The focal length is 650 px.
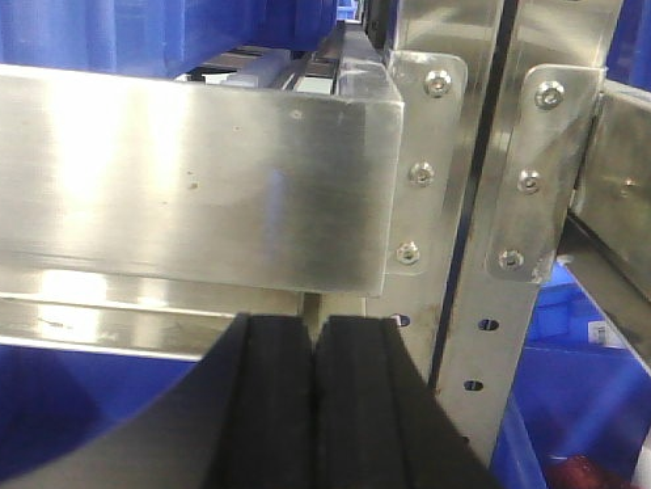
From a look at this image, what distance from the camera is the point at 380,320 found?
131 millimetres

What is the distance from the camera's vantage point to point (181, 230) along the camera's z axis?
0.202 m

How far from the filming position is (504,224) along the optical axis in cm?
35.8

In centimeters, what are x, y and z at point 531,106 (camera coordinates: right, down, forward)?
(10.2, -6.9, 32.6)

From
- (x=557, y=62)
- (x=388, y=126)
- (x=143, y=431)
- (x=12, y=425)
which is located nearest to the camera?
(x=143, y=431)

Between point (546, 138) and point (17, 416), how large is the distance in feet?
2.550

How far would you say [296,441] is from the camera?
0.081 metres

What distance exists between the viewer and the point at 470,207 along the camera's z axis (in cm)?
36.1

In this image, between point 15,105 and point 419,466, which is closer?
point 419,466

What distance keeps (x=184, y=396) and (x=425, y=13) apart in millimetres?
258

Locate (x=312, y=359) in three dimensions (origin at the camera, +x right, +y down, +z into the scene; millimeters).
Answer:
(-2, 19, 104)

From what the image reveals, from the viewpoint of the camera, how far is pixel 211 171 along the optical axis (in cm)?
19.7

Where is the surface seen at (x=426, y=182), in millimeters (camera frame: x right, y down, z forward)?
(53, -32, 340)

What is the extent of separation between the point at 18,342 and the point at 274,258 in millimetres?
109

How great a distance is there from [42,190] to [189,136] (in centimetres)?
5.1

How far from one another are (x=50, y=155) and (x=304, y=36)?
18.83 inches

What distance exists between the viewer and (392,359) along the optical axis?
0.104 m

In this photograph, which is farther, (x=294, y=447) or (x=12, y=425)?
(x=12, y=425)

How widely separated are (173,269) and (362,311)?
0.378ft

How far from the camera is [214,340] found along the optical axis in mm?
235

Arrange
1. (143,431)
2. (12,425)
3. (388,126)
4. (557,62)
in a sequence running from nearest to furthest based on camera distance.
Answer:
1. (143,431)
2. (388,126)
3. (557,62)
4. (12,425)

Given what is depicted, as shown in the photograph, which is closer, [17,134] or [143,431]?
[143,431]

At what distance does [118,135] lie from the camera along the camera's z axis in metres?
0.195
